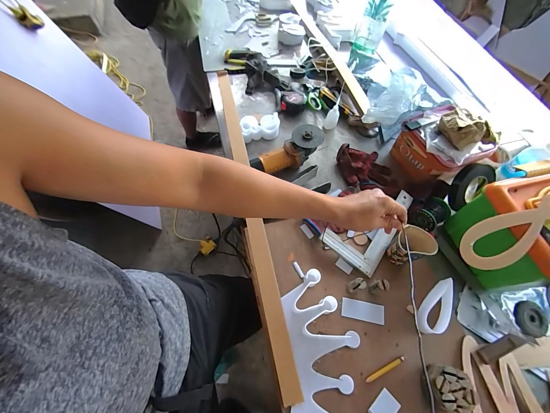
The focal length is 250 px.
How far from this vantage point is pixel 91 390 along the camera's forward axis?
268 mm

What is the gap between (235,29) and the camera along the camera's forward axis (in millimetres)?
1045

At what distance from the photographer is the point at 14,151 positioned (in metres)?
0.206

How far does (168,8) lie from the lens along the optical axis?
2.888ft

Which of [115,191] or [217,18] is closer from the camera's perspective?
[115,191]

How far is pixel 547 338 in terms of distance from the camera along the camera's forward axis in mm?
568

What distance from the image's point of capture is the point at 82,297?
10.66 inches

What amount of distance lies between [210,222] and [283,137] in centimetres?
80.9

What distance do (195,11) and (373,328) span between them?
46.43 inches

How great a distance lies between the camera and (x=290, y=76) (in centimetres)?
91.8

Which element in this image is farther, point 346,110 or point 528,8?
point 528,8

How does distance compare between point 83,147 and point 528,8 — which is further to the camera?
point 528,8

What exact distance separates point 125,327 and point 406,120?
0.792 m

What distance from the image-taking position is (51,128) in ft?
0.732

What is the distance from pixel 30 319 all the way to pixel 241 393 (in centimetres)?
109.3

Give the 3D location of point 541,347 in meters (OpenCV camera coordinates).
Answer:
(0.581, 0.308, 0.555)

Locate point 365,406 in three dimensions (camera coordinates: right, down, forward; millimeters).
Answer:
(169, 373, 477)

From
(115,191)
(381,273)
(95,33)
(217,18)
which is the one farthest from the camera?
(95,33)

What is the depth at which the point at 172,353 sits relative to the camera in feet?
1.419

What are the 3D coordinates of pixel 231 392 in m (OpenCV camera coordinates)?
(-0.183, 0.779, 1.067)

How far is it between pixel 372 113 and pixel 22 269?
70.8cm

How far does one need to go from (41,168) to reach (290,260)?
0.478m

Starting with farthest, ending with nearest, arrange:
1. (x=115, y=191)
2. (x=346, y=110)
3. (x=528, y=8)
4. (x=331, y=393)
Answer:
(x=528, y=8)
(x=346, y=110)
(x=331, y=393)
(x=115, y=191)
